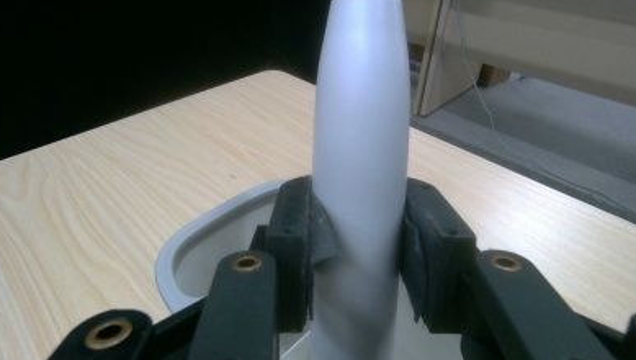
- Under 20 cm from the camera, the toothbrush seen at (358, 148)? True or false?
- true
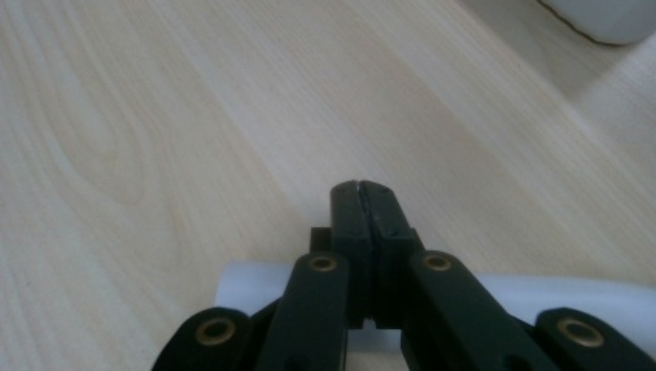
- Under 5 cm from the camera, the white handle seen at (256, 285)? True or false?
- false
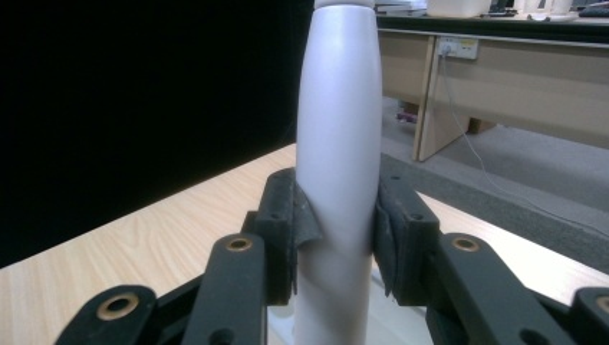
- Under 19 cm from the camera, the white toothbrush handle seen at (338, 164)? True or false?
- true
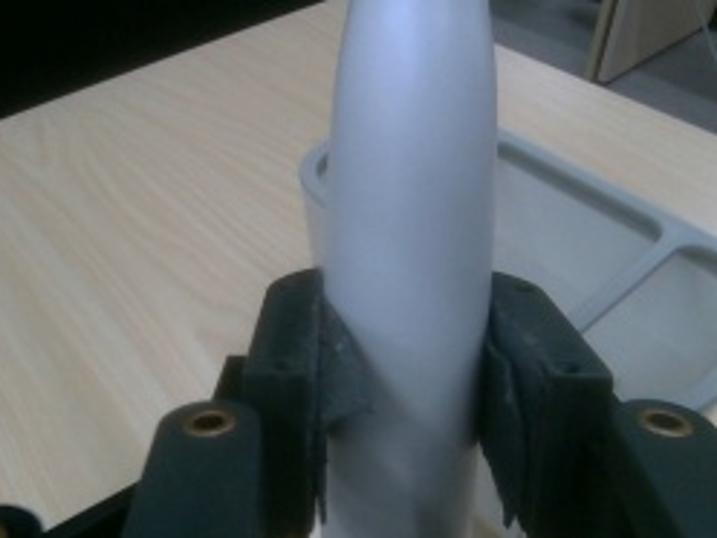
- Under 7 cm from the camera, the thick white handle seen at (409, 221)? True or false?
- false
